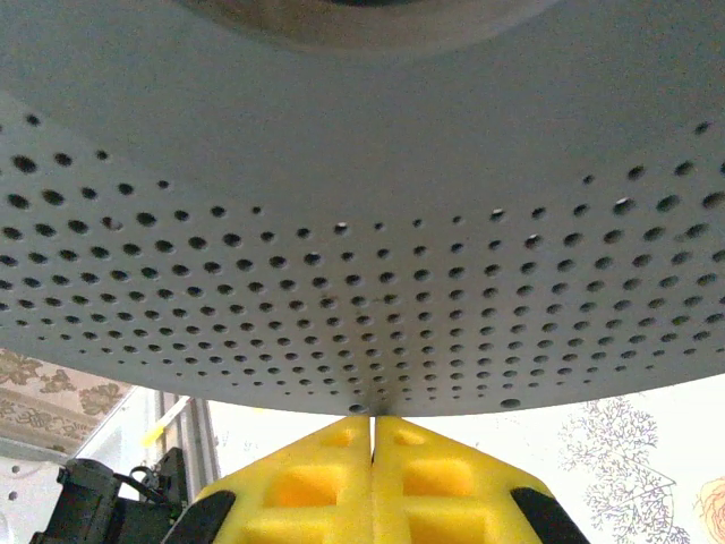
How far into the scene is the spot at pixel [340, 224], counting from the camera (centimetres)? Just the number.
6.2
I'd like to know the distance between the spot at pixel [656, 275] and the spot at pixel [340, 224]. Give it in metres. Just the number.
0.048
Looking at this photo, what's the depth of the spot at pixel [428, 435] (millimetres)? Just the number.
80
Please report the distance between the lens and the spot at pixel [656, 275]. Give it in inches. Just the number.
2.6
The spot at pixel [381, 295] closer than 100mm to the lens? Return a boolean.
True
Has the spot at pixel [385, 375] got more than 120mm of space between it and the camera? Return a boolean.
False
